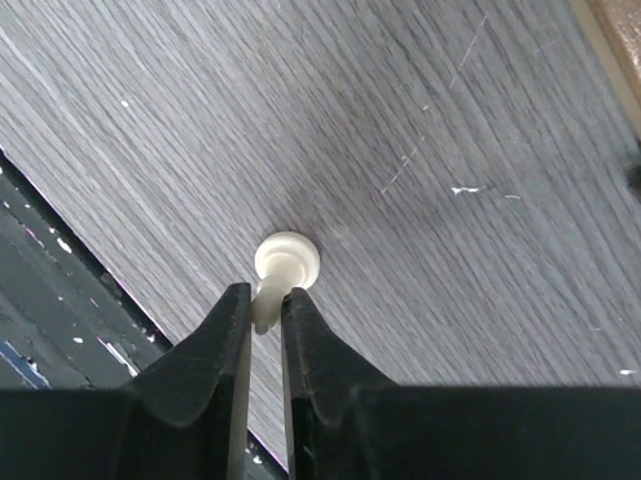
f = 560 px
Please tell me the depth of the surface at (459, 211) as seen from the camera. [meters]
Somewhere near 0.159m.

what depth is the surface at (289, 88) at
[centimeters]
It's 14.8cm away.

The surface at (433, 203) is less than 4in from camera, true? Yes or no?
no

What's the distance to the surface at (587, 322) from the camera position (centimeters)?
Estimated at 17.1cm.

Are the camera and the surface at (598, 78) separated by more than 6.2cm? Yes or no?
yes

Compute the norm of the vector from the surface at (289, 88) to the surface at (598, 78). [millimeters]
approx 75mm

